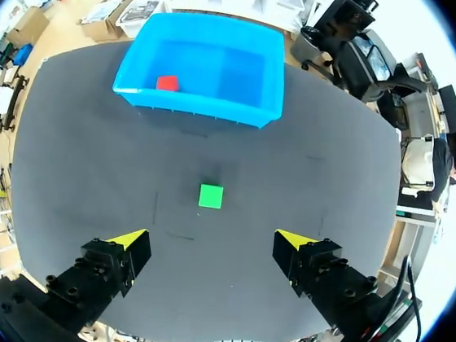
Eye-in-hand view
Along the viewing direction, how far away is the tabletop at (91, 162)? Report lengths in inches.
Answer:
9.3 in
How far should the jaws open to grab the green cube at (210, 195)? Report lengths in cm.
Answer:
3.1 cm
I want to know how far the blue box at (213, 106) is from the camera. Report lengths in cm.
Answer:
20.6 cm
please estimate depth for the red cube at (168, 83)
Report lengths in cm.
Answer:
22.1 cm
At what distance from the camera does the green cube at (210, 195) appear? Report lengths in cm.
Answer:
22.6 cm
